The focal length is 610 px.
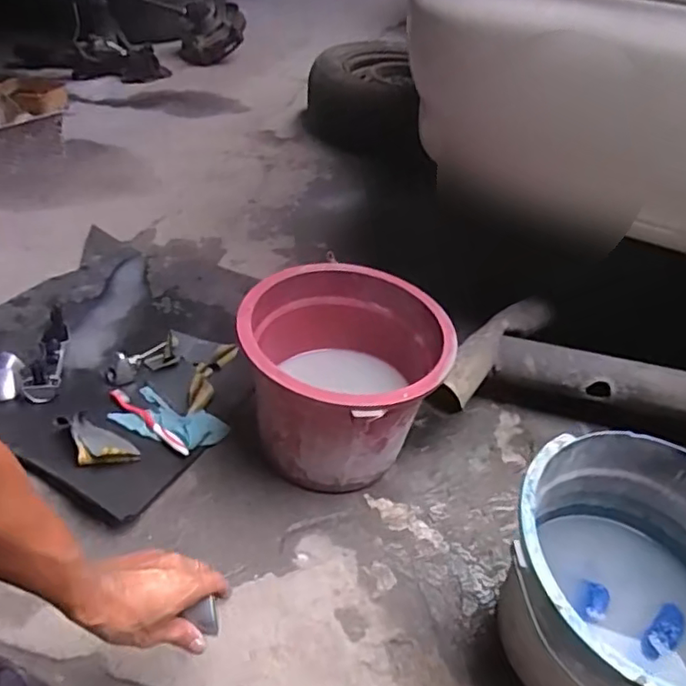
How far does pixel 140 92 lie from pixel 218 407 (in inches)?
79.04

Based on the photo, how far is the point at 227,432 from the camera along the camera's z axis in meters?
0.907

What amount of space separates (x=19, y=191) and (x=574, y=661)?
1.656 meters

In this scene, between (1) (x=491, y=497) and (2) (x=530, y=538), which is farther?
(1) (x=491, y=497)

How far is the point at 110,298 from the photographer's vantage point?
3.922 feet

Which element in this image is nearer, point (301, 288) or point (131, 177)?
point (301, 288)

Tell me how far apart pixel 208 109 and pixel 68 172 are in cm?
69.1

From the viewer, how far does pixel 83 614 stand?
454mm

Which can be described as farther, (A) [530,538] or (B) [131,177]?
(B) [131,177]

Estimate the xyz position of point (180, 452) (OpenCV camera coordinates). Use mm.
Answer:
(-225, 152, 844)

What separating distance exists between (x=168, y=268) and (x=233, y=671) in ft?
2.748

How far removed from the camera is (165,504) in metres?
0.787

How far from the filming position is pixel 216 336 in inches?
44.22

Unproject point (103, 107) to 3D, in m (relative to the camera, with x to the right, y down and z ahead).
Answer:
(-0.857, -0.843, 2.178)

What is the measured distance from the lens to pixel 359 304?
35.12 inches

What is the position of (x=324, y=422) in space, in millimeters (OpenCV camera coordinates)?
(-22, 91, 700)

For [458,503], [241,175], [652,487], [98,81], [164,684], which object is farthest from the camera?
[98,81]

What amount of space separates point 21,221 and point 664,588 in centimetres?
148.2

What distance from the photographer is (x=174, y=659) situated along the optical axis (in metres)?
0.651

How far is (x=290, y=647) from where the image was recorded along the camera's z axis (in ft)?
2.215

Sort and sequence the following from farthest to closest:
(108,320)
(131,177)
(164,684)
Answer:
(131,177) > (108,320) > (164,684)

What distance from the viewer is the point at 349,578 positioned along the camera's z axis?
2.455ft

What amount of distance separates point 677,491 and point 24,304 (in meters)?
1.103
